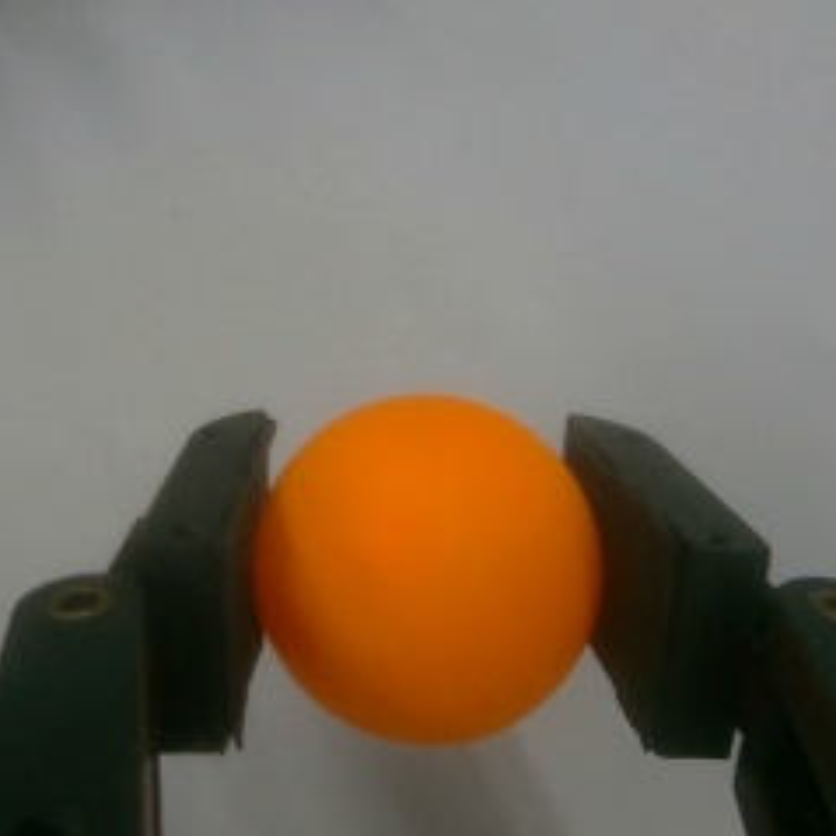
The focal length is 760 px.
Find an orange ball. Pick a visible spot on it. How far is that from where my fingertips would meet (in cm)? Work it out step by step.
Where the fingertips would meet: at (405, 463), depth ≈ 11.2 cm
Orange ball: at (424, 550), depth ≈ 7.6 cm
Ahead = object depth - fingertip depth = 7.6 - 11.2 = -3.6 cm
Right of the fingertips ≈ -0.1 cm
Down from the fingertips ≈ 0.7 cm
Total distance = sqrt(ahead^2 + right^2 + down^2) = sqrt((-3.6)^2 + (-0.1)^2 + 0.7^2) = 3.7 cm
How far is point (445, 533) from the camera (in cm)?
7.6
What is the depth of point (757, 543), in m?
0.069
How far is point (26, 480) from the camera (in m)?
0.172
